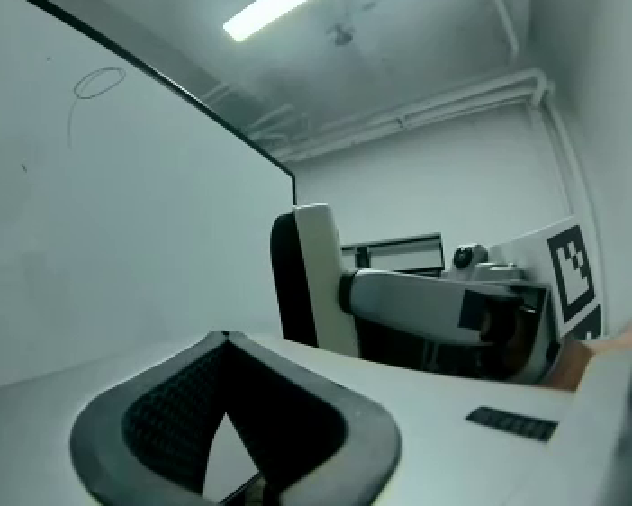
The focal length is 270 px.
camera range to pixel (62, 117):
21.6 cm
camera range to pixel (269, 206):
74.5 cm
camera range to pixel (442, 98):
232.9 cm
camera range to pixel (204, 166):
49.2 cm
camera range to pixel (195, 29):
179.9 cm
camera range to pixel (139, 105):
33.6 cm
